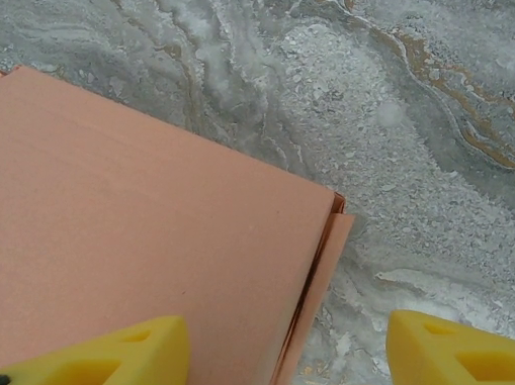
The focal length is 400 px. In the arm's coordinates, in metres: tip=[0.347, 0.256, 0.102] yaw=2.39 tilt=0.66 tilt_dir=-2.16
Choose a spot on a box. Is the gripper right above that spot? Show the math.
Box: at (109, 243)
Where the gripper would land: (293, 322)
Gap right in the picture ≈ -0.052 m
Gap up in the picture ≈ 0.022 m
Picture right, in the arm's axes = (cos(yaw), sin(yaw)) = (cos(2.39), sin(2.39)) = (-0.731, 0.683)
Picture up, in the arm's axes = (-sin(yaw), cos(yaw)) = (-0.683, -0.731)
Move = gap right · picture right + gap up · picture up = -0.052 · (-0.731, 0.683) + 0.022 · (-0.683, -0.731) = (0.023, -0.052) m
Target = tip + move = (0.347, 0.256) + (0.023, -0.052) = (0.370, 0.204) m
Length of the move = √(0.023² + (-0.052)²) = 0.057 m
Lined up (within 0.02 m)? 0.057 ≥ 0.02, so no
